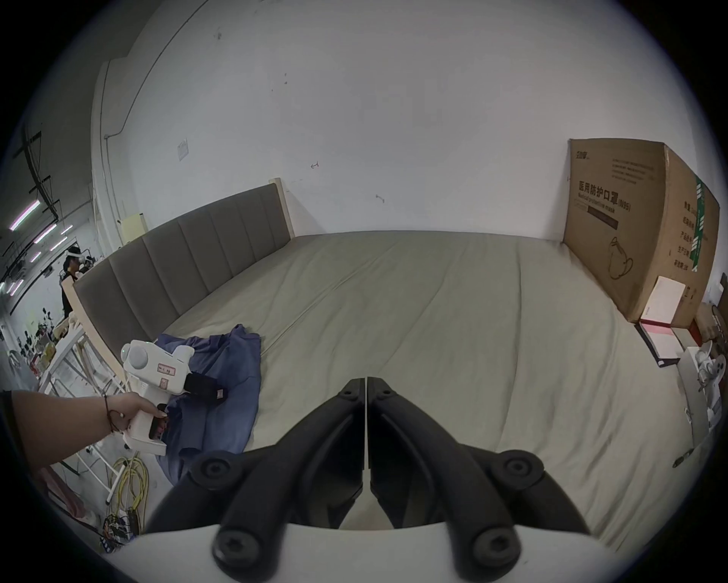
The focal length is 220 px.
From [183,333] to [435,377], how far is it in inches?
29.81

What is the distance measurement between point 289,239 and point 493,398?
4.162 ft

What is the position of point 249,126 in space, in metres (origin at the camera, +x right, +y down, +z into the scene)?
(-0.719, -1.039, 0.960)

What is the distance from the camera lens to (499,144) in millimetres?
649

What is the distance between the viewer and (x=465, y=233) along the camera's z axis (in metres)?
0.884

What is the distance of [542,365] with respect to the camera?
0.947ft

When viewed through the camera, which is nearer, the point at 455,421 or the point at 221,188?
the point at 455,421

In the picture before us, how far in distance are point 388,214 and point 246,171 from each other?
3.317ft

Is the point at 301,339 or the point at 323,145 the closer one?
the point at 301,339

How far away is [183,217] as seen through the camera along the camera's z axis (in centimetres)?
62.4

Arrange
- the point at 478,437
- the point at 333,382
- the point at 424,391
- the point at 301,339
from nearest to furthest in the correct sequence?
1. the point at 478,437
2. the point at 424,391
3. the point at 333,382
4. the point at 301,339

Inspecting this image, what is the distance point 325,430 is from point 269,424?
314 mm

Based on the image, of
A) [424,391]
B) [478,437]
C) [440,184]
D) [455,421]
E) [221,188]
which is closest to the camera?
[478,437]

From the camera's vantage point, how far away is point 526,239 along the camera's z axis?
0.773 metres

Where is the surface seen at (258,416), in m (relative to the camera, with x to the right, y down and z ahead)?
(-0.182, 0.216, 0.303)

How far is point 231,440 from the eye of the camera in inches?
10.40

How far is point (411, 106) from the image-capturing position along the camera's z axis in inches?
27.23

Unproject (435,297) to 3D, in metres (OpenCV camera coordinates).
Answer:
(0.179, 0.014, 0.517)

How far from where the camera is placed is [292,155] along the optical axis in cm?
100.6

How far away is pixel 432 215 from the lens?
37.22 inches

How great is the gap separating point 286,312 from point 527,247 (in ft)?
3.015

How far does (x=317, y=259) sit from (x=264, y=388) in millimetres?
596

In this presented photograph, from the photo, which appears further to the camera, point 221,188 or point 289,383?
point 221,188
